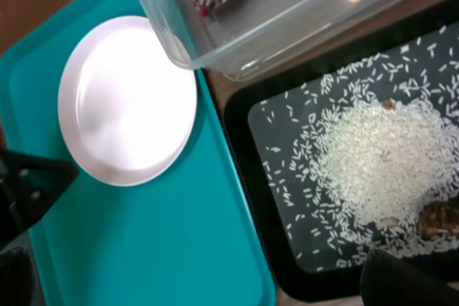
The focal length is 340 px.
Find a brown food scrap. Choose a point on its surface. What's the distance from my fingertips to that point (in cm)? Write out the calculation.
Where the fingertips would meet: pixel (195, 266), depth ~ 9.5 cm
Brown food scrap: pixel (448, 216), depth ~ 25.6 cm
Forward = object depth - fingertip depth = 25.6 - 9.5 = 16.1 cm
Right of the fingertips ~ 19.1 cm
Down from the fingertips ~ 2.2 cm
Straight-line distance = sqrt(forward**2 + right**2 + down**2) = sqrt(16.1**2 + 19.1**2 + 2.2**2) = 25.1 cm
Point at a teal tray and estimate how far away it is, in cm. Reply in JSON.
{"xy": [151, 260], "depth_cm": 38.6}
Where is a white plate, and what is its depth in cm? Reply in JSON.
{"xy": [128, 94], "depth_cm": 39.4}
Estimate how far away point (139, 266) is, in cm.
39.2
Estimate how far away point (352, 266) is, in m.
0.296
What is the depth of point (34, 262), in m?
0.464
